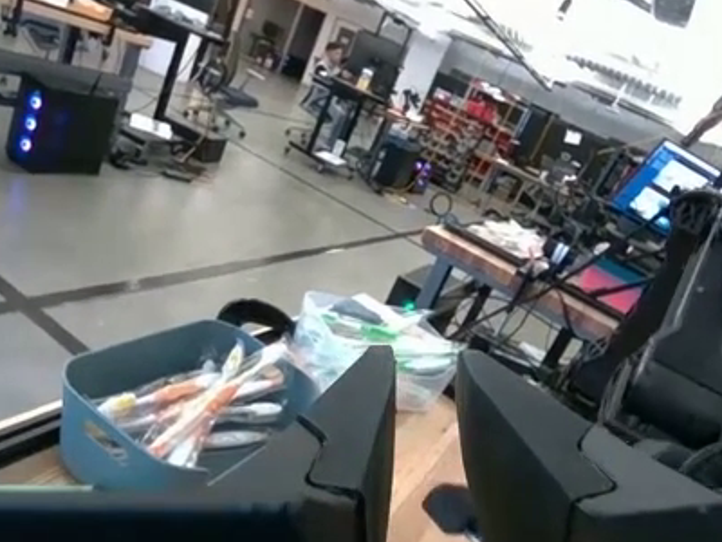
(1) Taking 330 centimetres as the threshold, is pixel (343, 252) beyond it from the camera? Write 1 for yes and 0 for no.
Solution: 1
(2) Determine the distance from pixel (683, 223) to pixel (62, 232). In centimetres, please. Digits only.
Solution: 303.1
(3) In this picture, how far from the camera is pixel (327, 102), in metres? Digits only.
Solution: 5.907
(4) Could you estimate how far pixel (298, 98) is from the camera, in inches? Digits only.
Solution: 238.3
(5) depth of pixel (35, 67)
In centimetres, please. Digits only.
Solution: 350.2
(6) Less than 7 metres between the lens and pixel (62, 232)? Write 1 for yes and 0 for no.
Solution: 1
